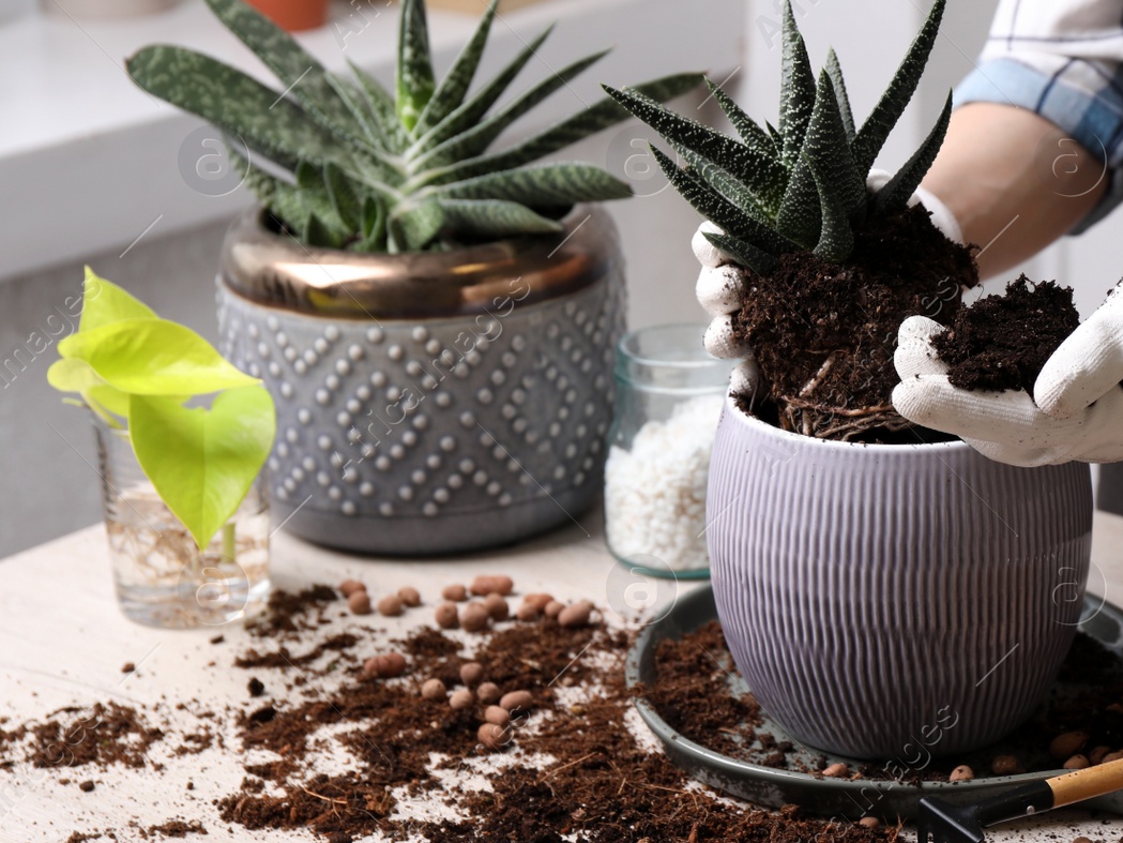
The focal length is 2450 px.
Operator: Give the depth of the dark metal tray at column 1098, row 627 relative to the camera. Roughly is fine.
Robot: 44 in
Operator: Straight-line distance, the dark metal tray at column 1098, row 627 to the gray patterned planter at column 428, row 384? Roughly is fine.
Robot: 13 in
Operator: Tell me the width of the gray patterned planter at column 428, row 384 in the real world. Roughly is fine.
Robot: 7 in
